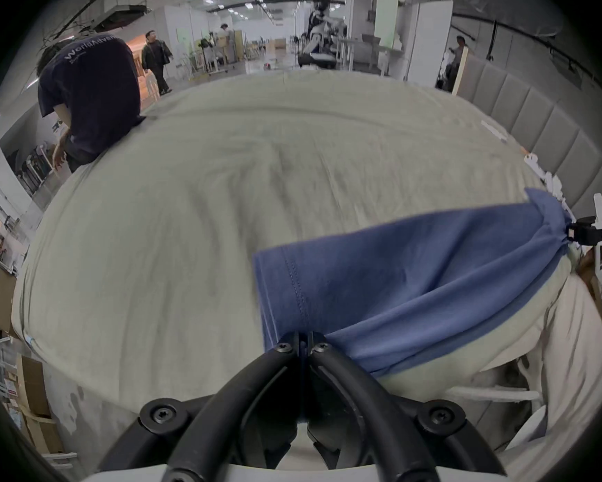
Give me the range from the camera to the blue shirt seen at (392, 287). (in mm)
approx. 131 mm
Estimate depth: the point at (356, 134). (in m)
approx. 0.284 m
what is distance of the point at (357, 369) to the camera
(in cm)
approx. 6.7 cm
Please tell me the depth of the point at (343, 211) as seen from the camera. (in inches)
approx. 7.4 in
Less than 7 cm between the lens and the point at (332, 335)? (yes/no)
no
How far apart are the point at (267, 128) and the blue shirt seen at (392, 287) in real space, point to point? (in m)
approx. 0.302 m
